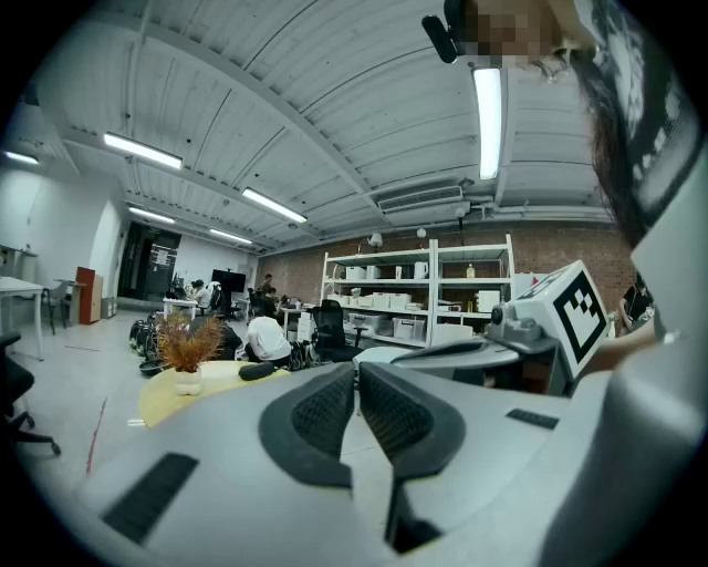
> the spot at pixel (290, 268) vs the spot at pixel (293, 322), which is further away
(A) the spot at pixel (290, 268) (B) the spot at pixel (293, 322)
A
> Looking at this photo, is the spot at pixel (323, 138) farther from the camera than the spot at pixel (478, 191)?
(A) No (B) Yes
A
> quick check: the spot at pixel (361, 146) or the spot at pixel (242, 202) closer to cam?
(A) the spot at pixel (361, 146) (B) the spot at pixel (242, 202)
A
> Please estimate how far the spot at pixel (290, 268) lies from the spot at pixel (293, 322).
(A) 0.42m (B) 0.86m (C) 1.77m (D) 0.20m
C
